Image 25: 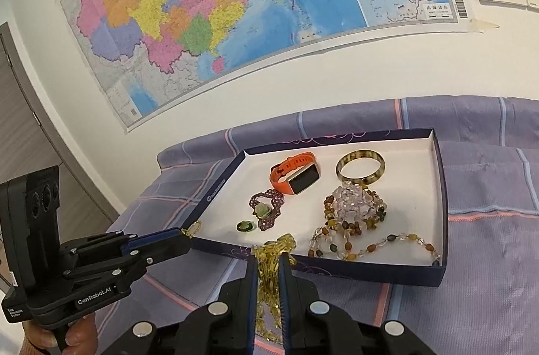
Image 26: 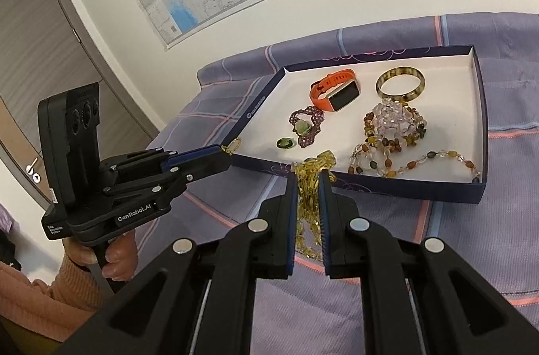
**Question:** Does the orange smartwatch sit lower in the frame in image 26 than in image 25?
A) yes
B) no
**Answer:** B

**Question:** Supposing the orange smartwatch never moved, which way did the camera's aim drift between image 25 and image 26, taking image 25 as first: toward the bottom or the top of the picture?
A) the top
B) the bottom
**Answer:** B

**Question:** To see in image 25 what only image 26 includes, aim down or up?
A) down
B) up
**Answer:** A

